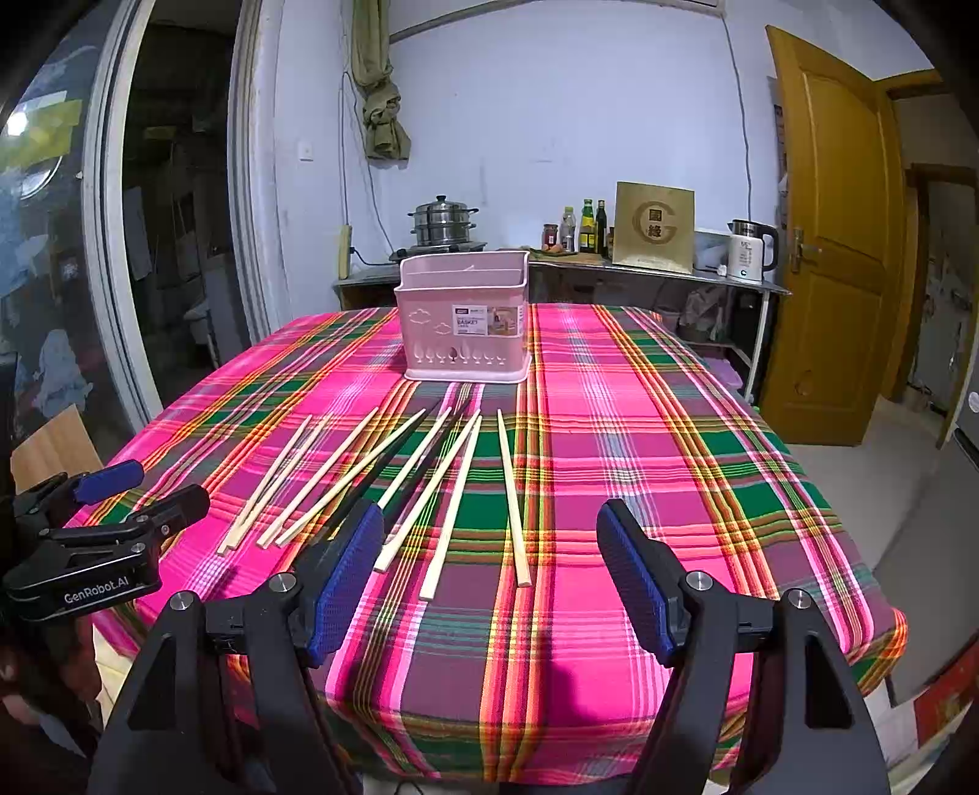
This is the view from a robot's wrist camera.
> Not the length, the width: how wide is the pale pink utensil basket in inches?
5.6
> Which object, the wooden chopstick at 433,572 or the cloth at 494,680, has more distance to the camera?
wooden chopstick
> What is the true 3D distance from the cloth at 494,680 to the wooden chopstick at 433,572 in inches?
3.0
